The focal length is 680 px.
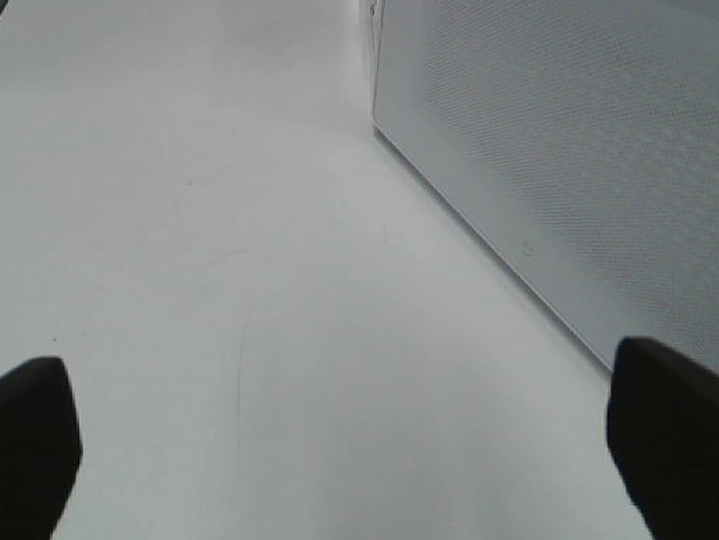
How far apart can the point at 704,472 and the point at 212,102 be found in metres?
0.514

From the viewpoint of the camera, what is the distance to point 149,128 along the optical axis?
531mm

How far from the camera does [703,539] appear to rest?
0.100 meters

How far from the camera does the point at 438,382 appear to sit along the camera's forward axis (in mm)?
406

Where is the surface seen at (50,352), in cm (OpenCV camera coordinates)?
(-18.1, 4.9, 40.3)

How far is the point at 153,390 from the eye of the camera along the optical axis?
0.392 m

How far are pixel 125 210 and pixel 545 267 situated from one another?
285 mm

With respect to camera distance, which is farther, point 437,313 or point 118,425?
point 437,313

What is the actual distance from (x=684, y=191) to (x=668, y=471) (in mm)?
236

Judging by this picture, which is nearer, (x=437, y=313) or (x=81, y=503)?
(x=81, y=503)

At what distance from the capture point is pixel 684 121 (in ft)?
0.979

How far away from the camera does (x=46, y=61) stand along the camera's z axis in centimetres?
57.7

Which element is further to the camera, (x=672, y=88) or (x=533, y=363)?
(x=533, y=363)

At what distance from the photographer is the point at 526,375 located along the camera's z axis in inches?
16.26

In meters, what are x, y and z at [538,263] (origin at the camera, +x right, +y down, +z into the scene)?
(0.111, -0.004, 0.427)

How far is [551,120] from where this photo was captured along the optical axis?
36.7cm

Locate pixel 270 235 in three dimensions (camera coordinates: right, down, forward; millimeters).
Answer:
(-61, -23, 470)

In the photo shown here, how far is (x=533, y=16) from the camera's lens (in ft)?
1.145

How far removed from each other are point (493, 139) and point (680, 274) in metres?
0.136

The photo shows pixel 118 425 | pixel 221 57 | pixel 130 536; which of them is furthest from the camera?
pixel 221 57

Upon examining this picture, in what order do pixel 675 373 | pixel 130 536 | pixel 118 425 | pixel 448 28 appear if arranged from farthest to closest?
pixel 448 28, pixel 118 425, pixel 130 536, pixel 675 373

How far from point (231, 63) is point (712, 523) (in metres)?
0.559

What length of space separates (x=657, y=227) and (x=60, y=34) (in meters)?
0.522
